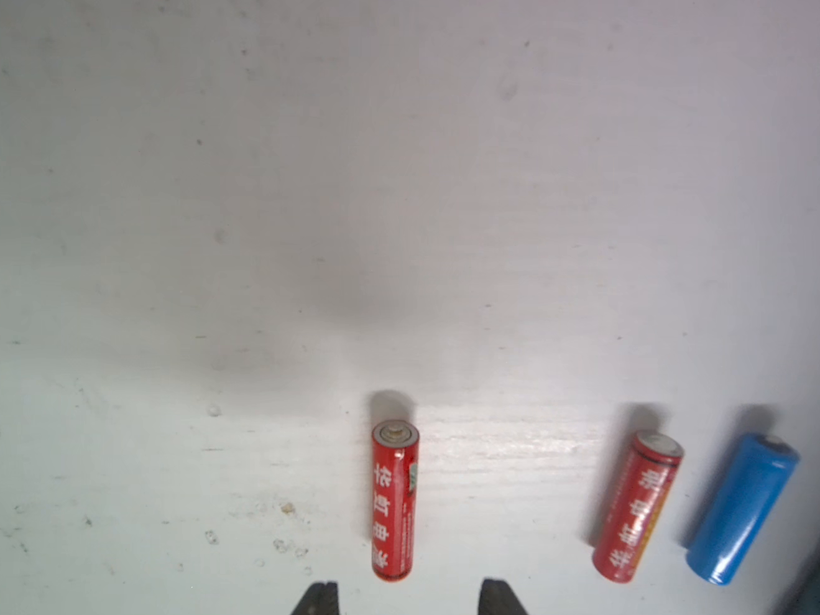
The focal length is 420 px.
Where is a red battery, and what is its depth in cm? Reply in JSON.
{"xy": [653, 456], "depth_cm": 11.8}
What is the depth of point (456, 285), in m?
0.11
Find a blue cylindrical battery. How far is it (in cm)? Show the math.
Location: (764, 459)
Endpoints: (699, 575), (777, 437)
Apparent size = √((777 − 699)² + (575 − 437)²) = 159 px
True size ≈ 4.9 cm
Distance from the camera = focal length × true size ÷ apparent size = 420 × 4.9 ÷ 159 = 12.9 cm
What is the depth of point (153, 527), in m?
0.13
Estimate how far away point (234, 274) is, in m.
0.10
